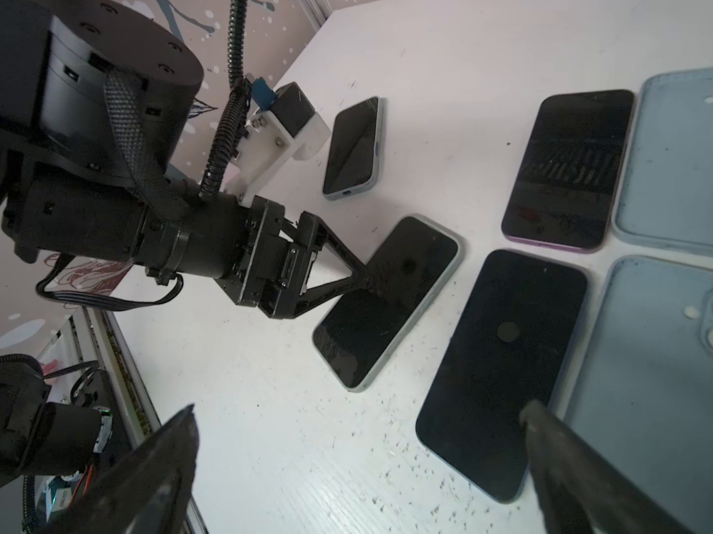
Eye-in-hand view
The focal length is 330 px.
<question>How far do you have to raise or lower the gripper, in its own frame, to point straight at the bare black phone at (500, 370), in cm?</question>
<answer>8.7 cm down.</answer>
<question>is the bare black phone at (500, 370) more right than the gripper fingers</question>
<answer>Yep.</answer>
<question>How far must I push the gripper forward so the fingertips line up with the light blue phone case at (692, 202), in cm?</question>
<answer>Around 14.8 cm.</answer>
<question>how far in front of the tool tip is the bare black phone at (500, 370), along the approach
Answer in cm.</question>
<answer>Around 10.1 cm.</answer>
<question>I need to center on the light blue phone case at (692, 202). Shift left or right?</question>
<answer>Right.</answer>
